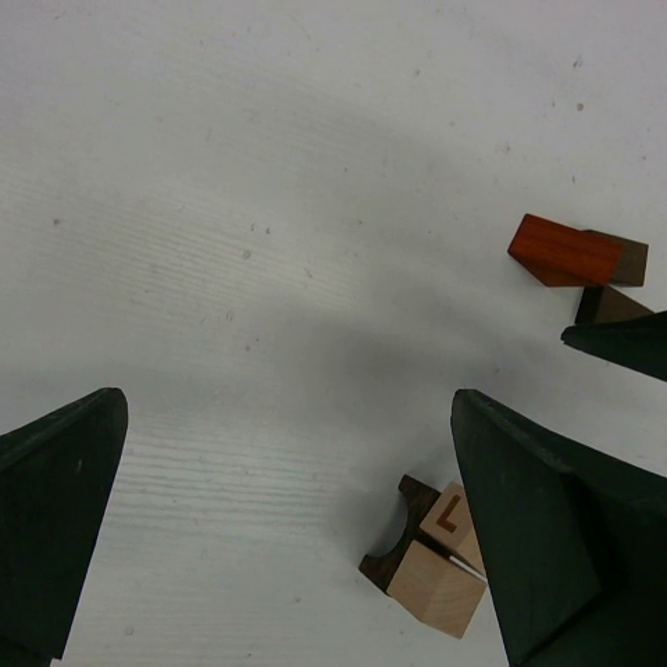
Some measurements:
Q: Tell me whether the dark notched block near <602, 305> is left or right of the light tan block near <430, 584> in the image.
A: right
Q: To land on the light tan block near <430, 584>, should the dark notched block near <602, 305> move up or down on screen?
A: down
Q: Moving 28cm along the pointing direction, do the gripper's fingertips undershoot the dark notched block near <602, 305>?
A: no
